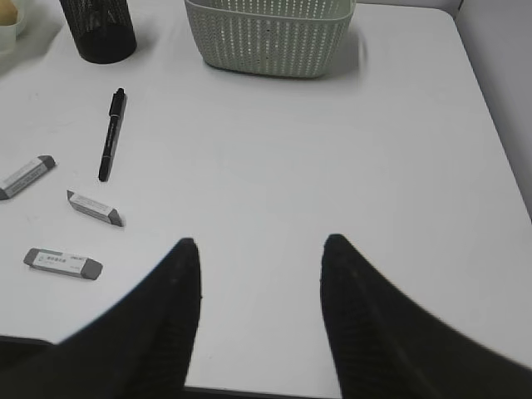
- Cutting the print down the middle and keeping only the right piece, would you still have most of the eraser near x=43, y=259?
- No
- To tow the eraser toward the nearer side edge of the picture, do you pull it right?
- No
